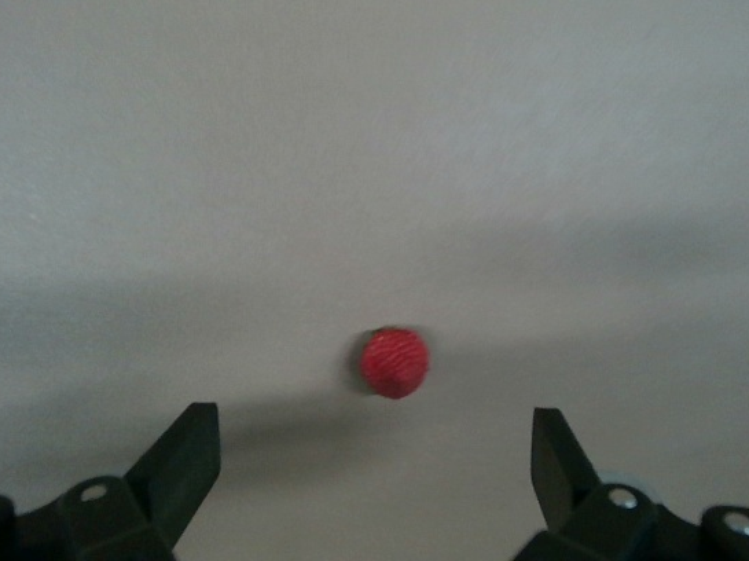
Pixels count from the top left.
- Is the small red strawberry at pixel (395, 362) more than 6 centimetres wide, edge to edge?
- nope
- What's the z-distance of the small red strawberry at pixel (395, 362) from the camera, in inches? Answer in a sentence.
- From the viewpoint of this photo, the small red strawberry at pixel (395, 362) is 9.3 inches away.
